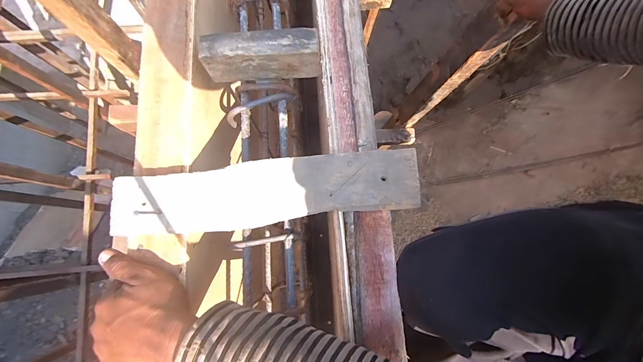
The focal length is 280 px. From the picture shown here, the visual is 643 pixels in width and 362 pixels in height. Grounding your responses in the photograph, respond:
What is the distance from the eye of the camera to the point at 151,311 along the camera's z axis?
0.882 feet

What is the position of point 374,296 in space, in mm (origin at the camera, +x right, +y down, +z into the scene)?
(59, 129, 313)

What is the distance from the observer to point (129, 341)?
0.262 metres

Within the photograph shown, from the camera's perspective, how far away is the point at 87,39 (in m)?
0.531

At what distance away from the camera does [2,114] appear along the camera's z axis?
187.6 cm

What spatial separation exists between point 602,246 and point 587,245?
0.042 ft

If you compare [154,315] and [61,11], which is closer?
[154,315]

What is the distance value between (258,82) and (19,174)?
1.756 meters

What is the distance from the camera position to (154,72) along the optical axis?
35.8 cm

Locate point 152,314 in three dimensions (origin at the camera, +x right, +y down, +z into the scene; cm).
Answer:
(-16.0, 12.7, 26.7)

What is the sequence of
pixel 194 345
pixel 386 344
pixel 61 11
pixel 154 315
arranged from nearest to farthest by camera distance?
pixel 194 345, pixel 154 315, pixel 386 344, pixel 61 11

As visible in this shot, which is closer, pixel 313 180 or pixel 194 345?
pixel 194 345

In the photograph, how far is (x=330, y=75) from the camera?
0.356 metres

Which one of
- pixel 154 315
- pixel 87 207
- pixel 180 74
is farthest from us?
pixel 87 207

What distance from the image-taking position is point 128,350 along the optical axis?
0.860 feet

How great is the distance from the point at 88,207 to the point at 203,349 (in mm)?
2078

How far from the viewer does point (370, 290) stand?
1.032 ft

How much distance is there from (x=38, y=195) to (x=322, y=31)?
2.759 meters

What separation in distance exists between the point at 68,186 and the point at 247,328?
2.003 meters

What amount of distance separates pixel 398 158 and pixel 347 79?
0.121 metres

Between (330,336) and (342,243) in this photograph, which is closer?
(330,336)

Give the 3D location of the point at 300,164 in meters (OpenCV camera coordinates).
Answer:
(-0.023, -0.019, 0.321)

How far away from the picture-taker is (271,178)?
0.319 meters
